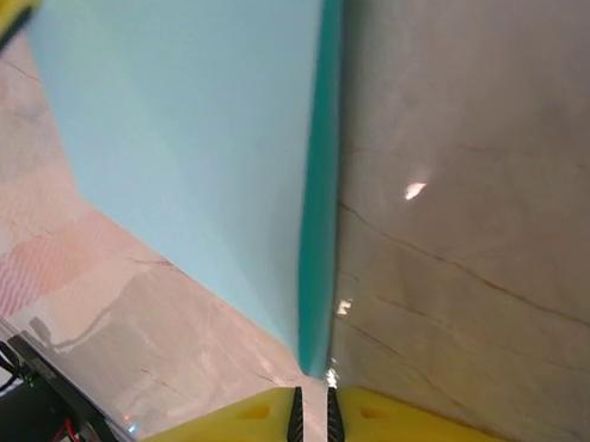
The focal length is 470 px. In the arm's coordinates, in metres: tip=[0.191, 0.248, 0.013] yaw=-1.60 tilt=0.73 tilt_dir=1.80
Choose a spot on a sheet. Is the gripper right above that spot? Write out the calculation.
Sheet: pixel (195, 112)
Spot straight below the gripper: (333, 391)
Error right in the picture ≈ -0.031 m
Error up in the picture ≈ 0.053 m
Picture right, in the arm's axes = (cos(yaw), sin(yaw)) = (cos(-1.60), sin(-1.60)) = (-0.029, -1.000)
Picture up, in the arm's axes = (-sin(yaw), cos(yaw)) = (1.000, -0.029)
Move = error right × picture right + error up × picture up = -0.031 × (-0.029, -1.000) + 0.053 × (1.000, -0.029) = (0.054, 0.029) m
Target = tip + move = (0.191, 0.248) + (0.054, 0.029) = (0.245, 0.277) m
Length of the move = √(0.054² + 0.029²) = 0.061 m
Lined up (within 0.02 m)? 0.061 ≥ 0.02, so no
